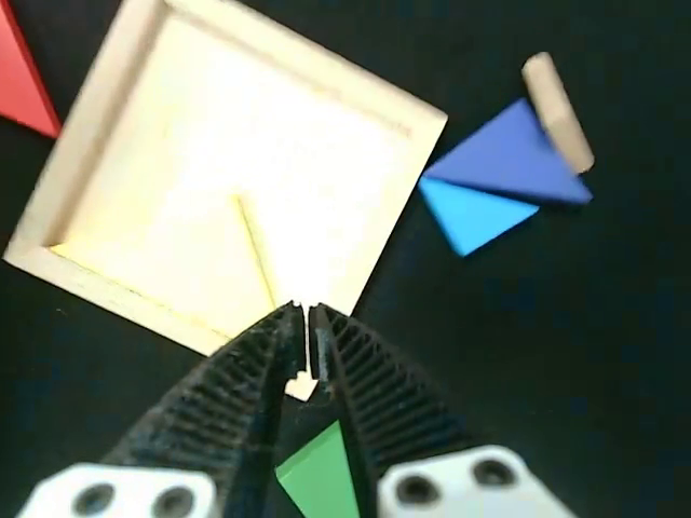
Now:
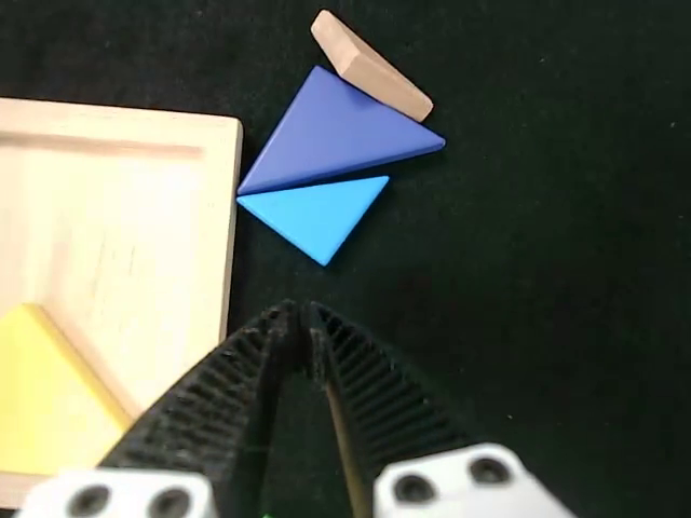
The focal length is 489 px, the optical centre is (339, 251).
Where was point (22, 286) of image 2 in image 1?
[229, 177]
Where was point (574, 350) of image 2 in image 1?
[605, 387]
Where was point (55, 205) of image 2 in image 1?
[277, 123]
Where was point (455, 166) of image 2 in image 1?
[584, 220]
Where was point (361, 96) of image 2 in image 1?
[542, 138]
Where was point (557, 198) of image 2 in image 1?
[645, 275]
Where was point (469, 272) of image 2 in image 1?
[559, 303]
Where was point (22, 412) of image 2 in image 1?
[197, 273]
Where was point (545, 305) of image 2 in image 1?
[600, 349]
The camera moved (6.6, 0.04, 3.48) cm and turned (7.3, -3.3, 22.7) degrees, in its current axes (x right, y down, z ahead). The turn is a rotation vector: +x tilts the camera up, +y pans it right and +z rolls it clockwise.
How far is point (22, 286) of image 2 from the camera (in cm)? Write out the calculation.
Same point in image 1: (229, 177)
Lens distortion: small
With the camera's turn undone = (229, 177) rotated by (-7.3, 3.3, -22.7) degrees = (251, 280)
Parallax in x = 251 - 22 = 229 px
Pixels from centre = 251 - 339 = -88 px
Depth = (focal length * move right - pixels from centre * move ahead) / parallax = (489 * 6.6 - (-88) * 3.48) / 229 = (3227.4 - (-306.24)) / 229 = 3533.64 / 229 = 15.4 cm
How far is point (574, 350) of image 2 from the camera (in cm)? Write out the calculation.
Same point in image 1: (605, 387)
Lens distortion: small
With the camera's turn undone = (605, 387) rotated by (-7.3, 3.3, -22.7) degrees = (698, 332)
Parallax in x = 698 - 574 = 124 px
Pixels from centre = 698 - 339 = 359 px
Depth = (focal length * move right - pixels from centre * move ahead) / parallax = (489 * 6.6 - 359 * 3.48) / 124 = (3227.4 - 1249.32) / 124 = 1978.08 / 124 = 16.0 cm
